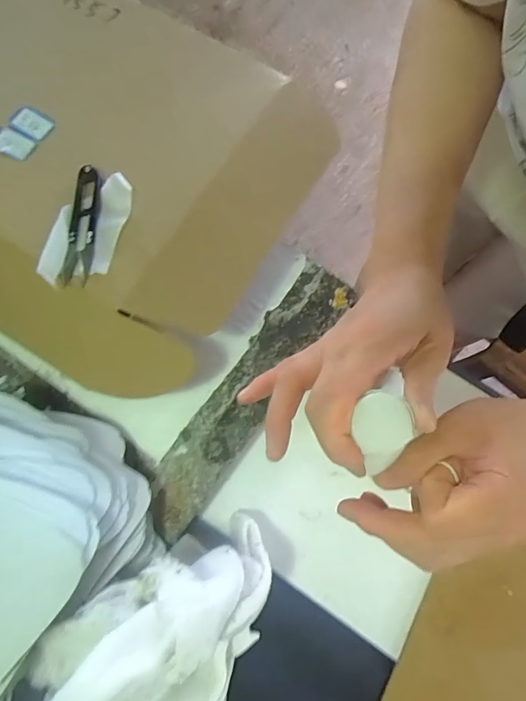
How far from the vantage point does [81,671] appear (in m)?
0.277

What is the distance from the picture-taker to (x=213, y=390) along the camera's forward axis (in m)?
0.408

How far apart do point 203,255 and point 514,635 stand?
43.5cm

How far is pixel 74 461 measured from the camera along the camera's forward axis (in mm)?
337

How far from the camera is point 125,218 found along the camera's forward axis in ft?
1.140

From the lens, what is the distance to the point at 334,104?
57.71 inches

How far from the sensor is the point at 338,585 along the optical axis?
1.298ft

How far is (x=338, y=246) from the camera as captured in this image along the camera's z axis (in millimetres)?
1330

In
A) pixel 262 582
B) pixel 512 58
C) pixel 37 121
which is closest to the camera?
pixel 512 58

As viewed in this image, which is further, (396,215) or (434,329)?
(396,215)

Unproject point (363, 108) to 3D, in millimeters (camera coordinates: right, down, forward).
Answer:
(331, -798, 1377)

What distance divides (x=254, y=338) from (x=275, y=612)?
260 mm

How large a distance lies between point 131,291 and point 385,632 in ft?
1.267

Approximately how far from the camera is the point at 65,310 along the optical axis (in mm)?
341

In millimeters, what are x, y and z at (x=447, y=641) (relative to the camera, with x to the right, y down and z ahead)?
(169, 267, 383)

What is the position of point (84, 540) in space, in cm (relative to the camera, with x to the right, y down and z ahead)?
(-13.1, 13.9, 30.6)

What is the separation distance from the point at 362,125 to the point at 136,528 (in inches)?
56.39

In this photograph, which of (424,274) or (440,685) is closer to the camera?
(424,274)

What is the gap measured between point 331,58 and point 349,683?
1760mm

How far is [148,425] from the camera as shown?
0.404 meters

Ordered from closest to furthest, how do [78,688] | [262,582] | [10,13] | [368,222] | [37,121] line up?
[78,688], [262,582], [37,121], [10,13], [368,222]

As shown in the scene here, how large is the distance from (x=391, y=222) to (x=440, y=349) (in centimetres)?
8.9

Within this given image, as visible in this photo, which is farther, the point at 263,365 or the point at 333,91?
the point at 333,91
